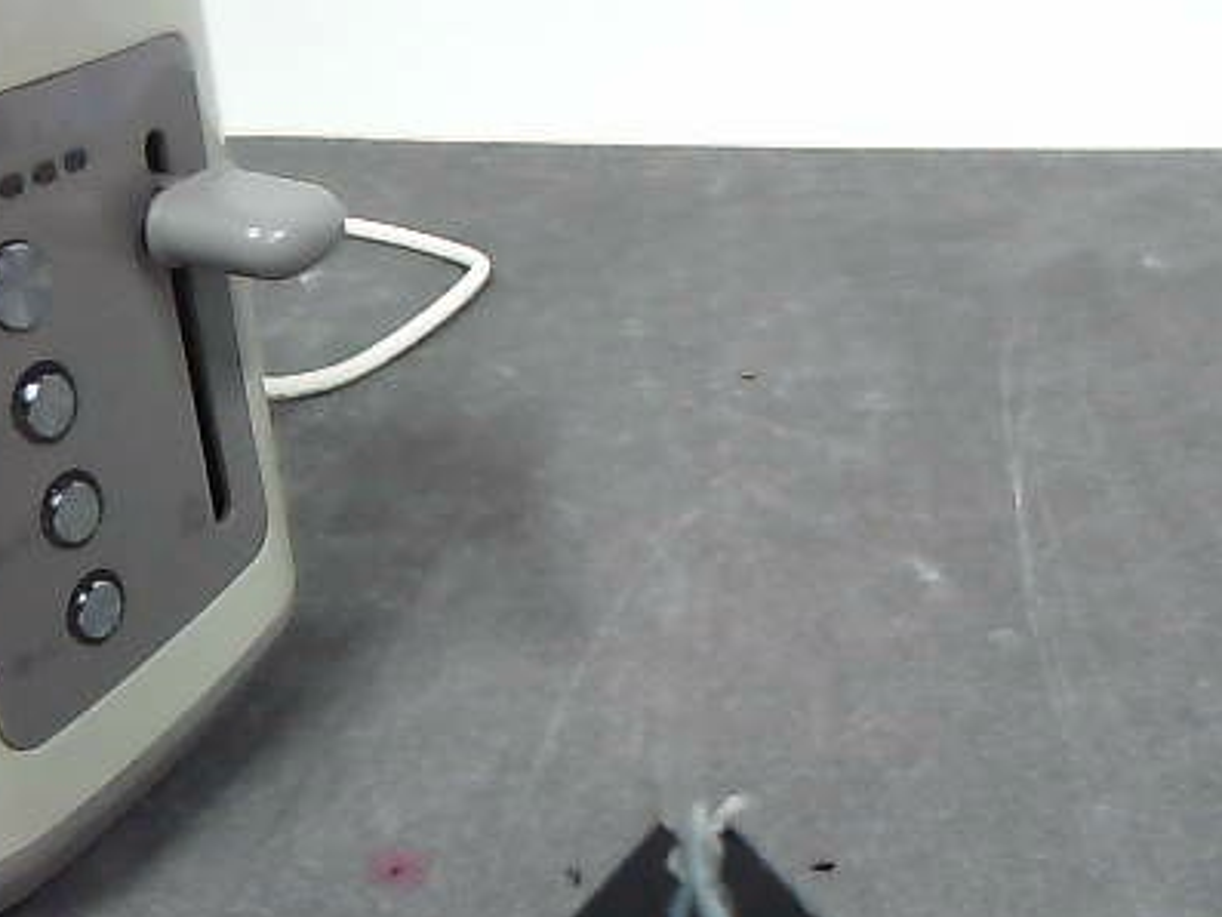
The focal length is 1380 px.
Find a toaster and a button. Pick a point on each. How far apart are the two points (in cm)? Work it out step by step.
Toaster: at (4, 564), depth: about 23.5 cm
Button: at (20, 266), depth: about 22.5 cm
Difference in the image plane: about 4.9 cm
Depth difference = 23.5 - 22.5 = 1.0 cm
Distance = sqrt(difference in the image plane^2 + depth difference^2) = sqrt(4.9^2 + 1.0^2) = 5.0 cm
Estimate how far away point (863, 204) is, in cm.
66.9
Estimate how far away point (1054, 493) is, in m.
0.436
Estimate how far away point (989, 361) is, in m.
0.519
